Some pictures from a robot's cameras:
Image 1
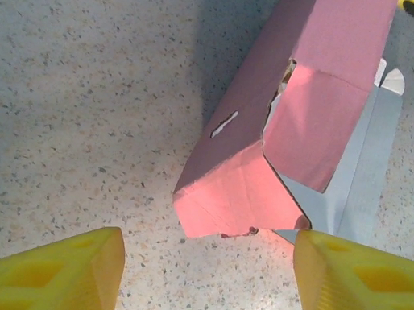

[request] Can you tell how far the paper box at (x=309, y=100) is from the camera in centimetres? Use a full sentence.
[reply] In camera coordinates, the paper box at (x=309, y=100) has a depth of 10.0 cm.
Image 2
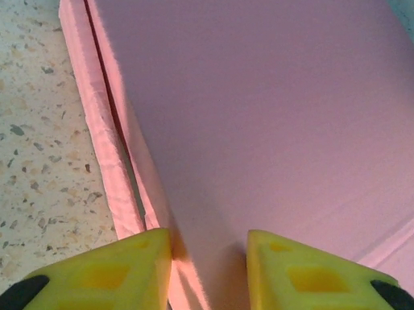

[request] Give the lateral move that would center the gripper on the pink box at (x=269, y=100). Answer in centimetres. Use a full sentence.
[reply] The side offset from the fingertips to the pink box at (x=269, y=100) works out to 2.3 cm to the right.
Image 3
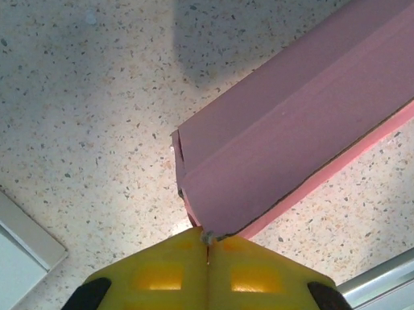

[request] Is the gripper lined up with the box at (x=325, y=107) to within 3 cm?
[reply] No.
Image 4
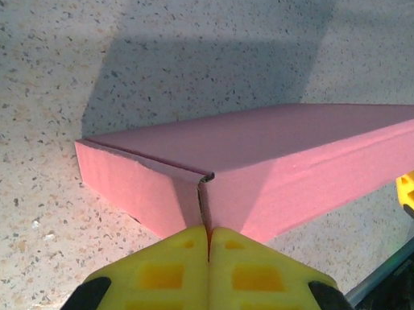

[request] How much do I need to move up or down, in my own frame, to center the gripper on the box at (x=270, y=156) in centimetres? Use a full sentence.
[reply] In gripper coordinates, the vertical delta from the gripper's pointing axis to the box at (x=270, y=156) is 1.5 cm up.
